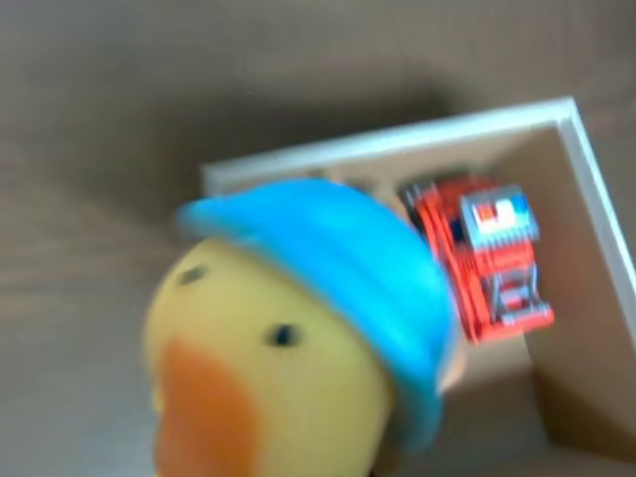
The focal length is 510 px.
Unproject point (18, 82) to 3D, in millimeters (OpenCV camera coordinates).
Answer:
(-192, -100, 313)

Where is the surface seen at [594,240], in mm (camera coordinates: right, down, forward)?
(137, 1, 264)

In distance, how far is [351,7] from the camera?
1.221ft

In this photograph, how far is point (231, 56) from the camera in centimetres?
34.6

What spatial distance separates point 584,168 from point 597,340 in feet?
0.297

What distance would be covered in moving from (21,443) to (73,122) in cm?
19.4

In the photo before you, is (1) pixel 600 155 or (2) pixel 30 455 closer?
(2) pixel 30 455

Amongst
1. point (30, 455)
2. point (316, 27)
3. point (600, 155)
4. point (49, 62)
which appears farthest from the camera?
point (600, 155)

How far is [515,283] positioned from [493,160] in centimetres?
7.5

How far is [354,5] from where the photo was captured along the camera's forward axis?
0.373 m

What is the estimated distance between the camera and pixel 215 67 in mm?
342

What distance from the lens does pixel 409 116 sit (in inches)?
14.32

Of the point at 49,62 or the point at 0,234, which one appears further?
the point at 49,62

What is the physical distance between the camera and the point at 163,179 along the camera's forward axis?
320mm

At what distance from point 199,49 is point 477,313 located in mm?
243

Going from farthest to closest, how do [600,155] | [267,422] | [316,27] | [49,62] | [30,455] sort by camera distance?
[600,155], [316,27], [49,62], [30,455], [267,422]

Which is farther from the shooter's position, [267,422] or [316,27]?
[316,27]

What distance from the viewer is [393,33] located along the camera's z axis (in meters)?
0.374

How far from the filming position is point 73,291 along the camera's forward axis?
0.295 metres

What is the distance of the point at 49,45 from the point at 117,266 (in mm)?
154

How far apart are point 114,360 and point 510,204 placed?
0.238 metres

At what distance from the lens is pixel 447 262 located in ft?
0.930

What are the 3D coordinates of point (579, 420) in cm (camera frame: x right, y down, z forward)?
(15.1, 10.6, 30.5)
